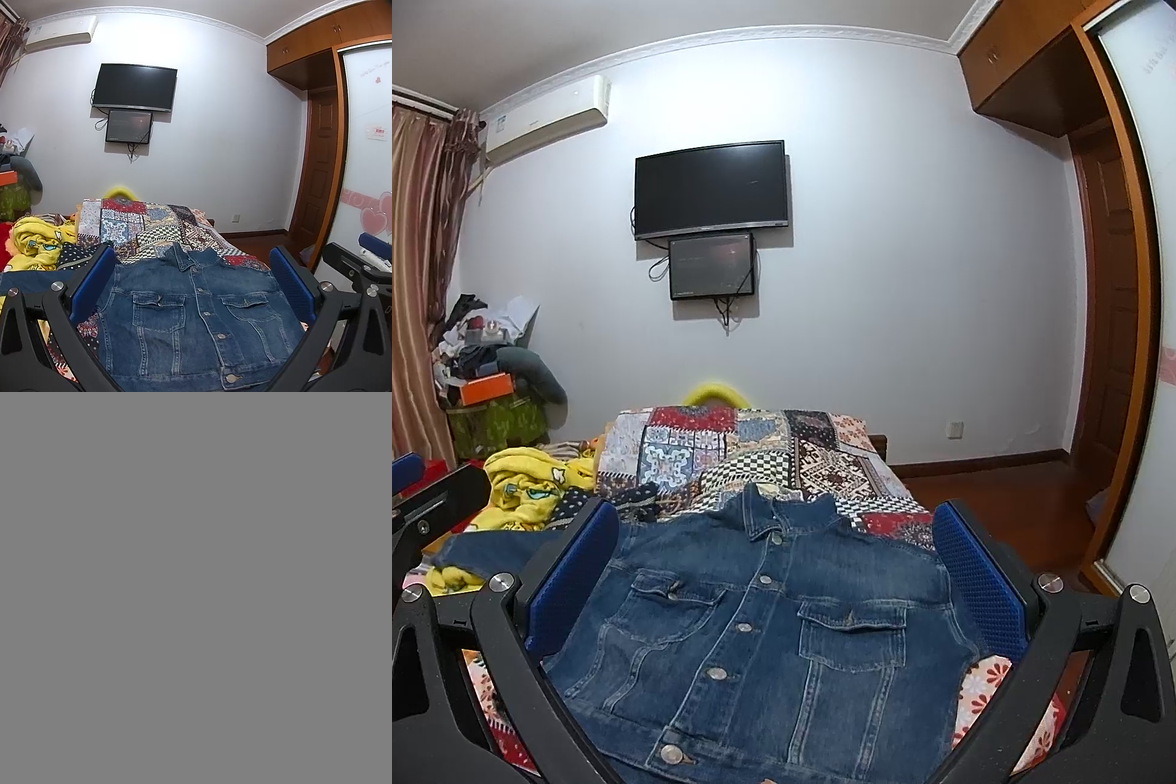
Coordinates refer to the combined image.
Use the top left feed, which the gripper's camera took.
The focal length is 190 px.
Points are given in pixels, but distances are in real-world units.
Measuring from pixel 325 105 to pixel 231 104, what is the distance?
1201 mm

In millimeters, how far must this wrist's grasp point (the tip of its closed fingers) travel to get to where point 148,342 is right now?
269

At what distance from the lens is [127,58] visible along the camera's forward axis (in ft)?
4.224

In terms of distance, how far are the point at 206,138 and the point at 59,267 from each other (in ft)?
5.250

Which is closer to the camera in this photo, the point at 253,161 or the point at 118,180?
the point at 118,180

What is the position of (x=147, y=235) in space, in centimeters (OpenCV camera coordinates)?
(-20.2, 16.4, 74.7)

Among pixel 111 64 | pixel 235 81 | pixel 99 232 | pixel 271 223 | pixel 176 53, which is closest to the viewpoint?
pixel 99 232

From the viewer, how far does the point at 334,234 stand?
106.3 cm

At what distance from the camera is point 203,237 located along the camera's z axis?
2.950ft

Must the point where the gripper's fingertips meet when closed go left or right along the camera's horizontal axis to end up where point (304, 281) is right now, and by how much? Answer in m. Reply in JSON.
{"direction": "right", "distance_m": 0.057}

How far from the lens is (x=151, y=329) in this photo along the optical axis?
0.285 metres

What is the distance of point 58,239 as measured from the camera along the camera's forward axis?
531mm

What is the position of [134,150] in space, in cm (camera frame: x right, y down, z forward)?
(-54.3, -40.7, 156.6)

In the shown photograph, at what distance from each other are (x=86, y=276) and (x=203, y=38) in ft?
7.113

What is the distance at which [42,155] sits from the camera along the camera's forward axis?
127.2 centimetres

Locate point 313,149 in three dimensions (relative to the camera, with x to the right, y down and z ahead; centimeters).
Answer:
(144.4, -55.7, 188.5)

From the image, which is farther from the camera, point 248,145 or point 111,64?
point 248,145

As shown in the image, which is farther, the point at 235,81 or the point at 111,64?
the point at 235,81

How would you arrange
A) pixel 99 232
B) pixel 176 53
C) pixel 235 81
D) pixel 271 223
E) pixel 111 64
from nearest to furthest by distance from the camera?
pixel 99 232 < pixel 111 64 < pixel 176 53 < pixel 235 81 < pixel 271 223

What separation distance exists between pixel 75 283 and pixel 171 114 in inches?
67.01

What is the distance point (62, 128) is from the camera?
128.7 cm

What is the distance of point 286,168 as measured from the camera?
6.977ft

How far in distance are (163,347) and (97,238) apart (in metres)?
0.595

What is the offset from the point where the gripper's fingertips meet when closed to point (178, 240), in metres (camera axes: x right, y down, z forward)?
(-0.072, 0.155, 0.641)

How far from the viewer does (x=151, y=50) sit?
1.326m

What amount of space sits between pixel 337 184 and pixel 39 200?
8.415 feet

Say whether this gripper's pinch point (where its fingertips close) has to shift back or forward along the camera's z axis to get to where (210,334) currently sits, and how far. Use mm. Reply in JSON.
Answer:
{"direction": "forward", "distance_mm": 134}
